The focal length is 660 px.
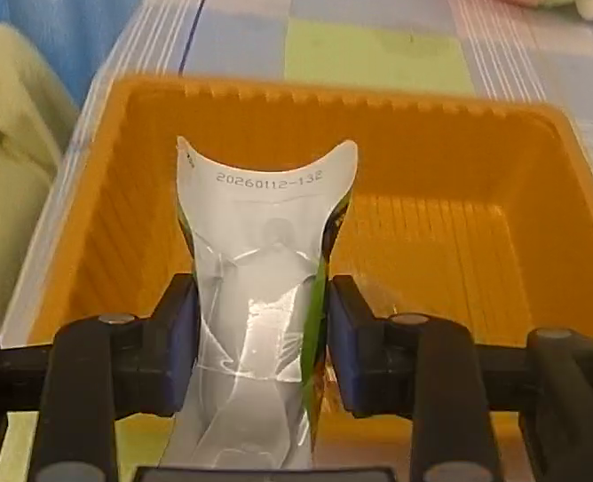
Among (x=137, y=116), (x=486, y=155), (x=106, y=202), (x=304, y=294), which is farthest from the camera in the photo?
(x=486, y=155)

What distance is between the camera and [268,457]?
129 millimetres

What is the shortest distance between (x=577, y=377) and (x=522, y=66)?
495mm

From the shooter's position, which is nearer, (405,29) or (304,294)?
(304,294)

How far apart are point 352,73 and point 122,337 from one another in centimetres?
42.5

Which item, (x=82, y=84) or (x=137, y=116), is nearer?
(x=137, y=116)

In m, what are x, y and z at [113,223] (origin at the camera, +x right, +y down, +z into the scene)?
(-0.091, -0.008, 0.323)

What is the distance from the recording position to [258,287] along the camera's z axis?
0.143 metres

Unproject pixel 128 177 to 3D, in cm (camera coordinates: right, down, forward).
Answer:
(-9.1, -3.3, 34.9)

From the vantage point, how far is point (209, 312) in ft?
0.460

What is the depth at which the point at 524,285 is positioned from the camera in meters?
0.378

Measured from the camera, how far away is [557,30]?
0.572 metres

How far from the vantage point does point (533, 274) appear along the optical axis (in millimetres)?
374

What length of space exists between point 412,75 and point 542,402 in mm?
445

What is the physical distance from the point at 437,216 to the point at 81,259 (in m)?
0.223

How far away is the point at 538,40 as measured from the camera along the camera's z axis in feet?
1.826

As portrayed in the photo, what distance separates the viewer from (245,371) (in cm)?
13.6

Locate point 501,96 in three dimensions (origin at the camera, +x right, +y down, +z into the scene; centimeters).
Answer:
(16.2, -11.0, 49.5)

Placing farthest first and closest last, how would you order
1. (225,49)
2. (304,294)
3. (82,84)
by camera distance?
(82,84) → (225,49) → (304,294)

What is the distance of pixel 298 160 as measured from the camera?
0.396 meters

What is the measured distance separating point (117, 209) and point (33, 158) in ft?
2.048

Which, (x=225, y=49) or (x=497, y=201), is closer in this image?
(x=497, y=201)

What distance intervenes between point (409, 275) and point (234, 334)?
251mm
